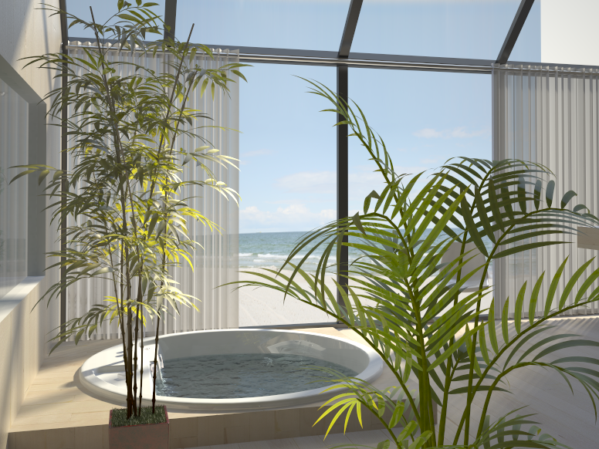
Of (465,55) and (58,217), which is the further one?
(465,55)

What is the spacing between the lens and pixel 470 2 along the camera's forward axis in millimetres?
15534

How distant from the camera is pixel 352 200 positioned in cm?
1580

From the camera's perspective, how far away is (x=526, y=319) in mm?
5723

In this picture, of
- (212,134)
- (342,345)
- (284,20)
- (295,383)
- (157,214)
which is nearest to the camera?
(157,214)

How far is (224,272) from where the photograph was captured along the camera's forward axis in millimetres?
5020

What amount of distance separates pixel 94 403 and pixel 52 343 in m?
1.35

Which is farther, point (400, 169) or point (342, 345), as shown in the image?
point (400, 169)

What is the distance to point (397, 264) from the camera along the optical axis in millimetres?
1218

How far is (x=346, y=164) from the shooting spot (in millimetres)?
5311

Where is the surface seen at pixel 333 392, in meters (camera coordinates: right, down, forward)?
(0.15, 0.76, 3.16)

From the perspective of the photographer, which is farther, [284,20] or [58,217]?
[284,20]

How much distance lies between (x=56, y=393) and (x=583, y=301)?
14.2ft

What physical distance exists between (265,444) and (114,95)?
1588 millimetres

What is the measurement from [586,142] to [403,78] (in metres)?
10.3

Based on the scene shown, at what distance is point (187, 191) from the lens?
16.2 ft

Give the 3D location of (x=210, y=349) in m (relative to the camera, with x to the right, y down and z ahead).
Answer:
(-0.57, 0.80, 4.45)

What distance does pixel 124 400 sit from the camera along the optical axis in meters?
3.10

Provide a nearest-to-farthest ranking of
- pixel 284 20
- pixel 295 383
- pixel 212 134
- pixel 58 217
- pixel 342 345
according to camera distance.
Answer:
pixel 295 383 < pixel 342 345 < pixel 58 217 < pixel 212 134 < pixel 284 20

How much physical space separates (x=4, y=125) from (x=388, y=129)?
44.2 ft

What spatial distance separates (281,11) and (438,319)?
1496 centimetres

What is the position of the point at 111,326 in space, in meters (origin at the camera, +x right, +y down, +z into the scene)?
(-1.31, 0.71, 4.86)

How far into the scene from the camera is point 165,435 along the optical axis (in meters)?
2.41
